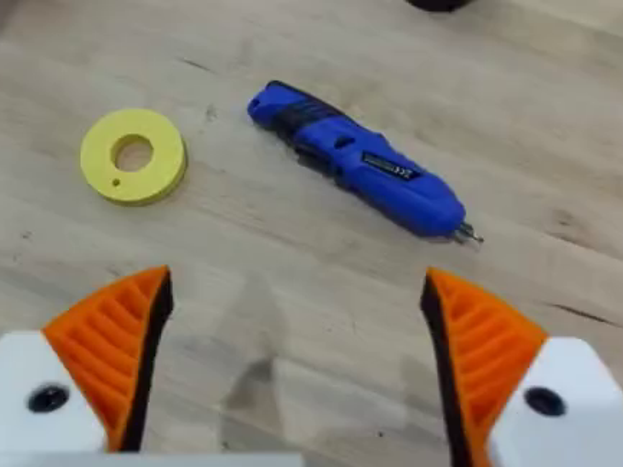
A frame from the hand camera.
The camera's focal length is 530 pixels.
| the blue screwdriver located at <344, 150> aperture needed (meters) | 0.05 |
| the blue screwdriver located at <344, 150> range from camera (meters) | 0.43 |
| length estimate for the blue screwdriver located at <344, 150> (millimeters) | 219 |
